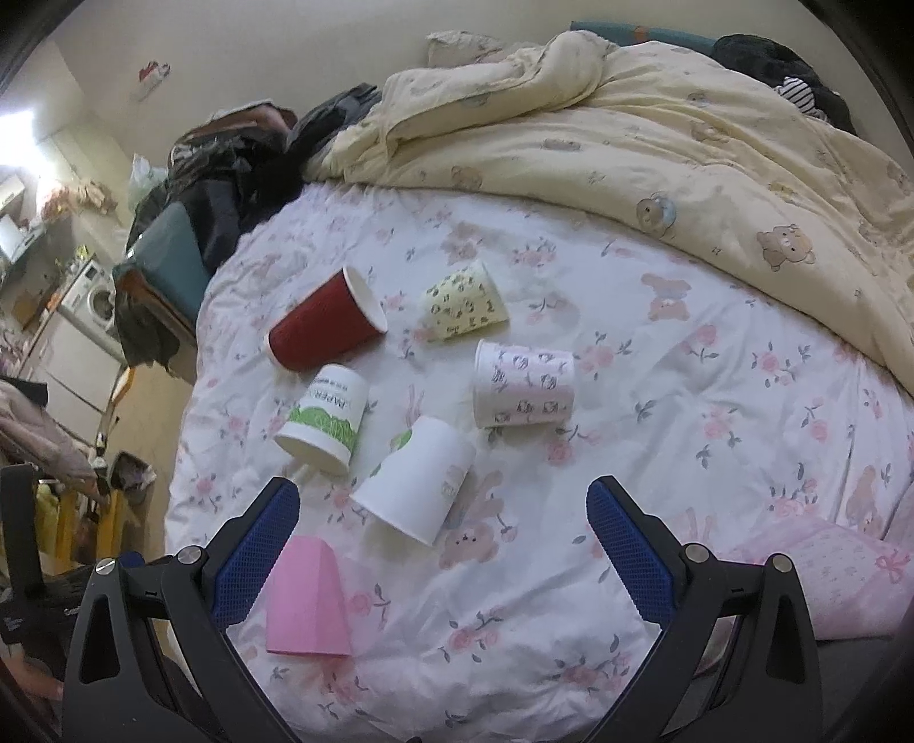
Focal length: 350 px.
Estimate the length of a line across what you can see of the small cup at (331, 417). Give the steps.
Real size ≈ 5.6 cm
Edges: (298, 402), (357, 430)
Size in pixels = sqrt((357 - 298)^2 + (430 - 402)^2) = 65 px
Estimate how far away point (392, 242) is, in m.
0.486
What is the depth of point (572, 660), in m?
0.156
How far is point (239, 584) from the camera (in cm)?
6.8
